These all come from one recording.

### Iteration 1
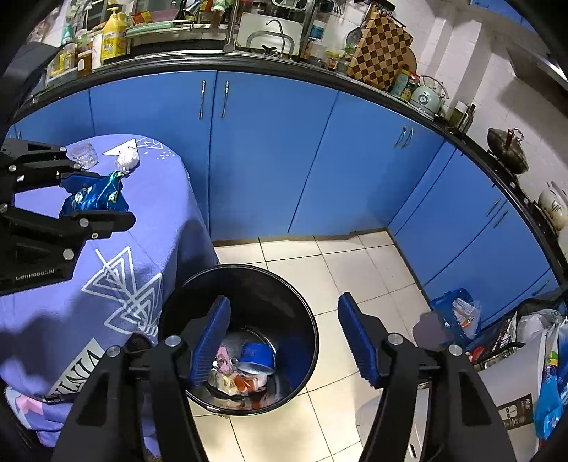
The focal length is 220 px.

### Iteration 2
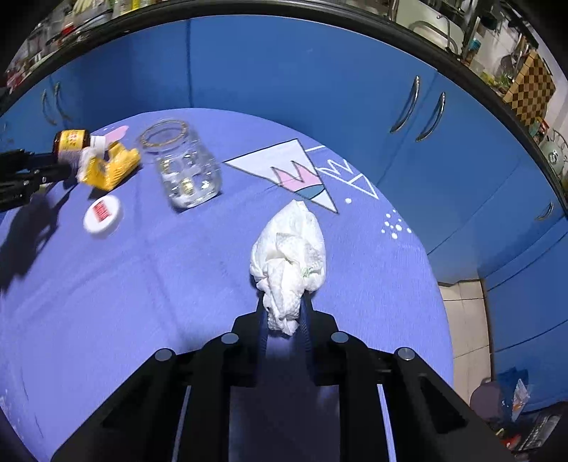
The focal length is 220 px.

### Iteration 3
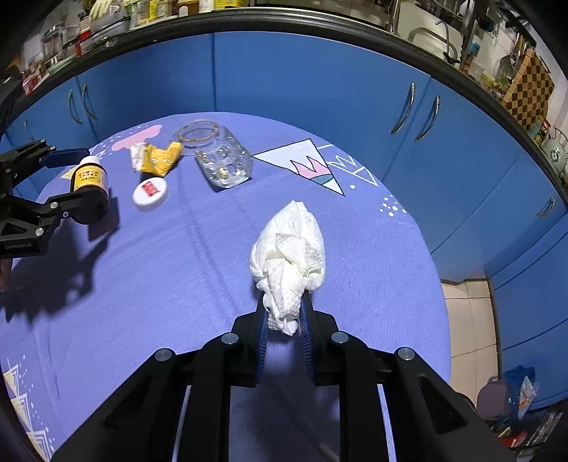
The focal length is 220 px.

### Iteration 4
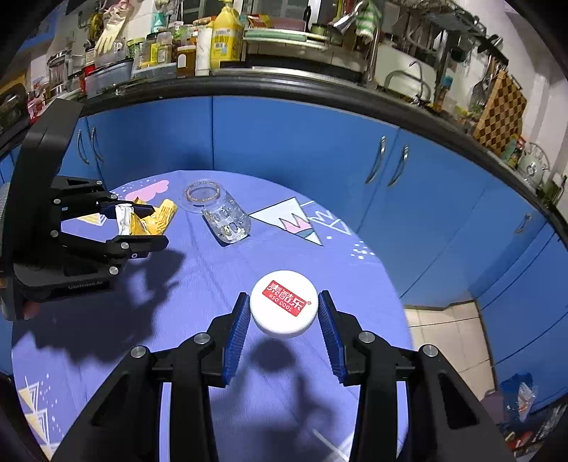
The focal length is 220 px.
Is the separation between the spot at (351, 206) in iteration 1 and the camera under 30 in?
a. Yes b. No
b
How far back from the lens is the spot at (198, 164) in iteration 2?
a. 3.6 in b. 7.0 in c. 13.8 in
b
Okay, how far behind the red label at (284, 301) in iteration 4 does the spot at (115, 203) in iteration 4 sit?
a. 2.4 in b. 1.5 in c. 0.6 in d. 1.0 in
b
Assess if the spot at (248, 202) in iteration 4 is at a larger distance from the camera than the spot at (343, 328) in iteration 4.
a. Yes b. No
a
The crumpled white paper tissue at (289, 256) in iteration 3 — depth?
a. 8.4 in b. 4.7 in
b
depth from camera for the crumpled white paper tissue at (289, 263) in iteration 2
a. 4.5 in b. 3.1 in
a
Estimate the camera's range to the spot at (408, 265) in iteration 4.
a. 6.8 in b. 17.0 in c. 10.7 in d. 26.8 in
d
